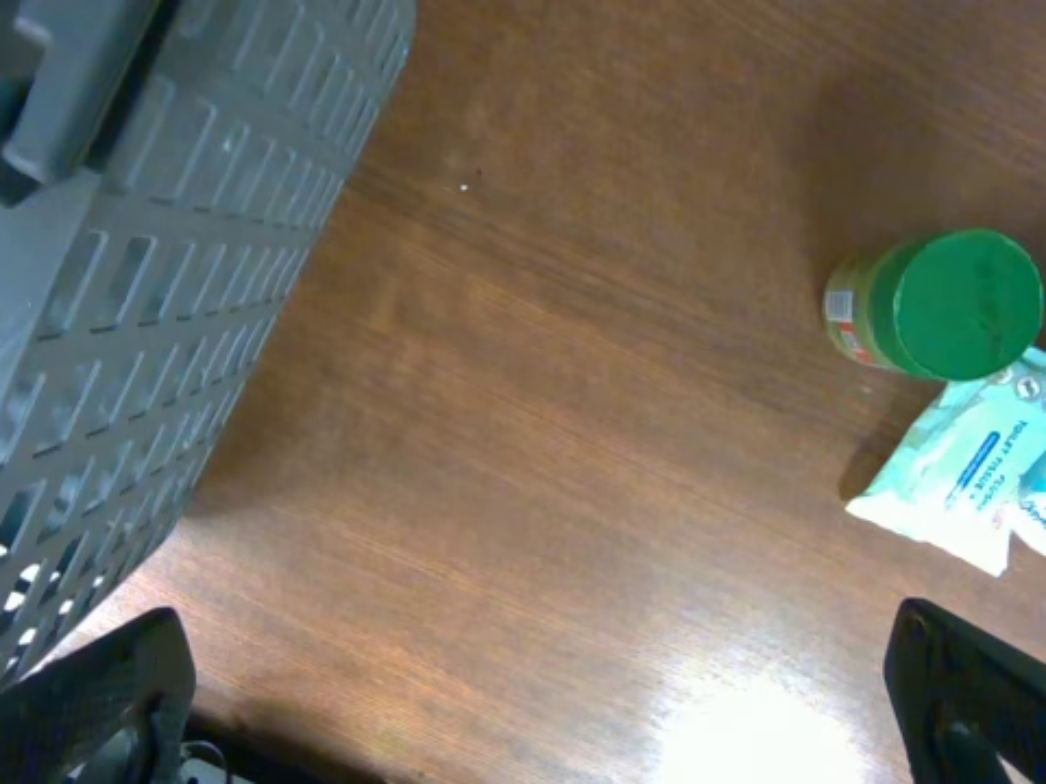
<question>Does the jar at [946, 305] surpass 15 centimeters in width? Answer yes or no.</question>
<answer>no</answer>
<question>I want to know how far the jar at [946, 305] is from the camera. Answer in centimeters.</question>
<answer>30.5 centimeters</answer>
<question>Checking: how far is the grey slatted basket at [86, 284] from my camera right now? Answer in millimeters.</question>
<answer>165 millimeters</answer>
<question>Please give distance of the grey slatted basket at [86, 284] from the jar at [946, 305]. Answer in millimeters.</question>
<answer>315 millimeters</answer>
